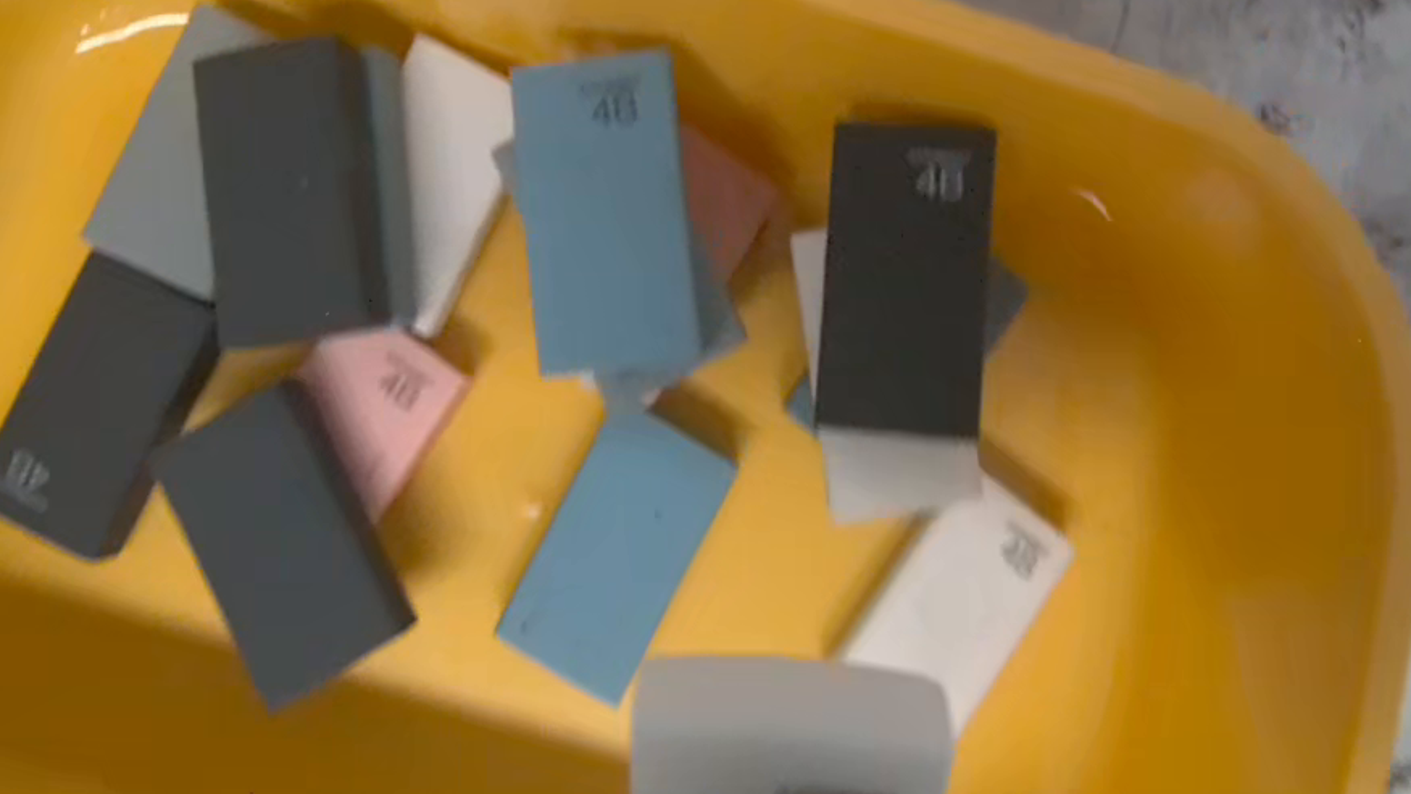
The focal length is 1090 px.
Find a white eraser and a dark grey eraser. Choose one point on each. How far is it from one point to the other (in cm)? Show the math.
White eraser: at (968, 589), depth ≈ 19.4 cm
Dark grey eraser: at (129, 347), depth ≈ 19.0 cm
Offset in the image plane ≈ 15.3 cm
Depth offset = 19.4 - 19.0 = 0.4 cm
Straight-line distance = √(offset in the image plane² + depth offset²) = √(15.3² + 0.4²) = 15.3 cm
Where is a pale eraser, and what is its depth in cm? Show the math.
Pixel: (376, 381)
Edges: (304, 363), (426, 451)
Span in the image = √((426 - 304)² + (451 - 363)²) = 150 px
Physical span ≈ 2.5 cm
Depth = focal length · physical span / span in the image = 1090 · 2.5 / 150 = 18.2 cm
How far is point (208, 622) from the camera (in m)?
0.195
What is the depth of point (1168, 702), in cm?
18.6
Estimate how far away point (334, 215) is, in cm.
17.4
